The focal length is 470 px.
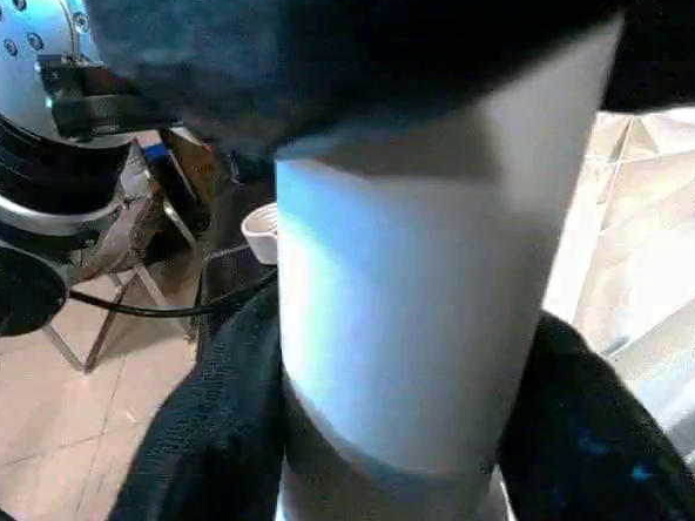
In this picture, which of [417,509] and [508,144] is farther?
[417,509]

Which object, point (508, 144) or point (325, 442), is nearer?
point (508, 144)

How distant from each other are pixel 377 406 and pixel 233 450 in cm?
2.1

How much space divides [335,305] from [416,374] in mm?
15

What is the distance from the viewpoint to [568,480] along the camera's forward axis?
0.065m

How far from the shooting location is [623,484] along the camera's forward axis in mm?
58

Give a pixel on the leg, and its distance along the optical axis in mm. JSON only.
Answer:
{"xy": [423, 313], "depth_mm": 59}

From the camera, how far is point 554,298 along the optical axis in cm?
36.0

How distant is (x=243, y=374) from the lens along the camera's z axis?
7.3 cm

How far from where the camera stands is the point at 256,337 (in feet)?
0.267

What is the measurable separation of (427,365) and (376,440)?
0.016 metres

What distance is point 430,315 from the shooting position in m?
0.060

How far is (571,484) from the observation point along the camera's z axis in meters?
0.065

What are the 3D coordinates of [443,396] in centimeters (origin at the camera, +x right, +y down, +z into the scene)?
(1.4, 1.9, 6.6)

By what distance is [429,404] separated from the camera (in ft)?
0.216

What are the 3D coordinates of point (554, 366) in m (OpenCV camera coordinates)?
(0.033, 0.017, 0.074)
